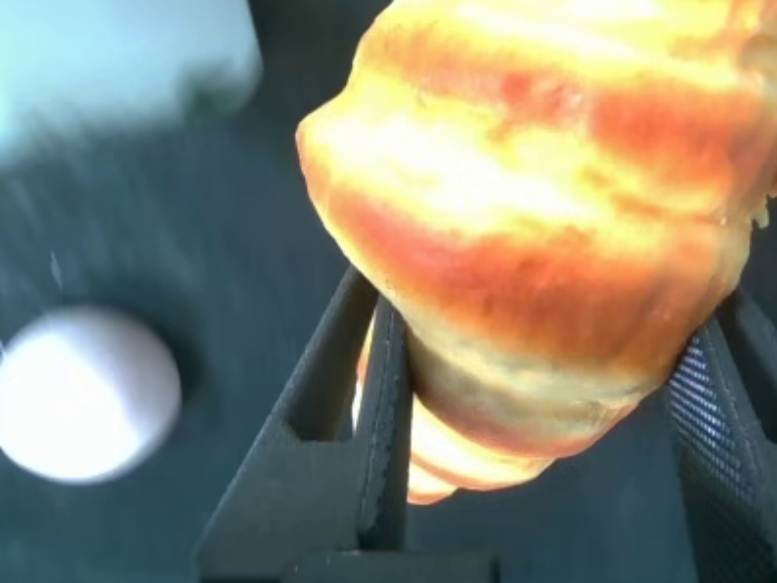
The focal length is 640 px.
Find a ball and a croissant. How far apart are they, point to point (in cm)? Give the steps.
Ball: at (87, 376), depth: about 24.4 cm
Croissant: at (548, 149), depth: about 7.5 cm
Gap in the image plane: about 17.0 cm
Depth gap = 24.4 - 7.5 = 16.9 cm
Straight-line distance = sqrt(gap in the image plane^2 + depth gap^2) = sqrt(17.0^2 + 16.9^2) = 24.0 cm
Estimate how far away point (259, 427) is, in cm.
28.0
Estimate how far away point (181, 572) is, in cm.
32.6
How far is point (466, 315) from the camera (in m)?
0.079
